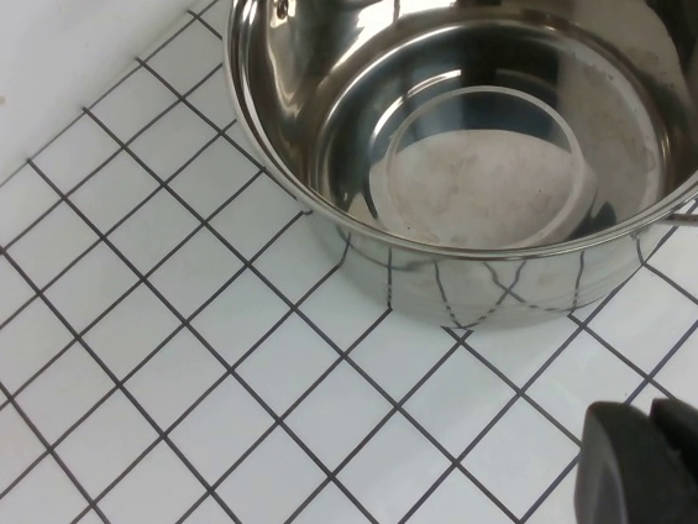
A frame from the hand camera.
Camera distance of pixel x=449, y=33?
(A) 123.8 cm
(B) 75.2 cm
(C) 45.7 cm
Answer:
C
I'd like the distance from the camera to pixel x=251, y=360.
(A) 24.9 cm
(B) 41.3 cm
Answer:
B
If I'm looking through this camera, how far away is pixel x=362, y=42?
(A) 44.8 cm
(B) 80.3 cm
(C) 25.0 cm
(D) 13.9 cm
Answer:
A
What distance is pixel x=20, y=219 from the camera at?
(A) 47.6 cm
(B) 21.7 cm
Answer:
A
